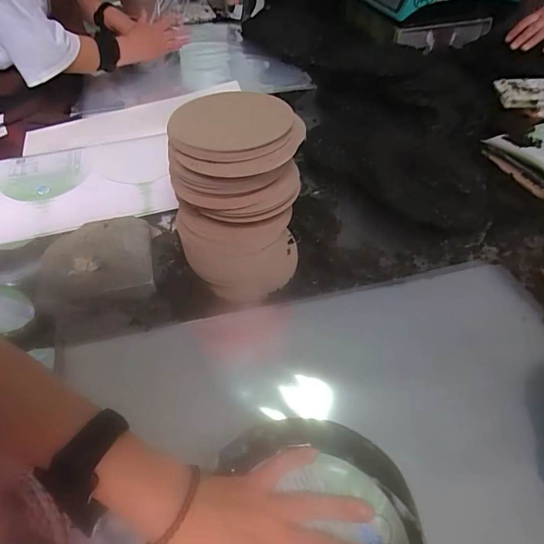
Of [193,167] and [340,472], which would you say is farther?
[193,167]

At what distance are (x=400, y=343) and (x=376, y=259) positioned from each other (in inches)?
5.09

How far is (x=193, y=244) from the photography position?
505mm

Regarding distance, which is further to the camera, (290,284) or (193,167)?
(290,284)

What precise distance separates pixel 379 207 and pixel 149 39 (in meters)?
0.723

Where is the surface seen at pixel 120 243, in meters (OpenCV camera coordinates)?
(-0.217, -0.042, 0.570)

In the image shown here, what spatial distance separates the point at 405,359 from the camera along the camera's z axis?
1.734 ft

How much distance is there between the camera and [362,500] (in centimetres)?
34.8

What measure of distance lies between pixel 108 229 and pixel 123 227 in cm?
2.2

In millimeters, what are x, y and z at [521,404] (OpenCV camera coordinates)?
(268, 140, 488)

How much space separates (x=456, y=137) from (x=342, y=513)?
25.61 inches

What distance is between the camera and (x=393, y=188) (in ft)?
2.111

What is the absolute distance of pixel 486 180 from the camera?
70.3 cm

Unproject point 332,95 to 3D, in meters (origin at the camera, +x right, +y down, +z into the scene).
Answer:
(0.129, -0.383, 0.874)

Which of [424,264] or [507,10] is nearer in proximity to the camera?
[424,264]

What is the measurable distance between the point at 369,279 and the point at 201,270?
0.229 meters

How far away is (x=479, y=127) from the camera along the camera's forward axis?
0.781 m

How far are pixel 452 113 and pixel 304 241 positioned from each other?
0.432 metres

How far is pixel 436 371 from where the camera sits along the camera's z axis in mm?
521

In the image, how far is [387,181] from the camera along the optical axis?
0.648 meters

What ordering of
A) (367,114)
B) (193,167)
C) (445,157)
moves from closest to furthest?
1. (193,167)
2. (445,157)
3. (367,114)

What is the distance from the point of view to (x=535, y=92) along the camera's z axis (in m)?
0.778

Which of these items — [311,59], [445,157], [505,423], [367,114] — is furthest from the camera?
[311,59]
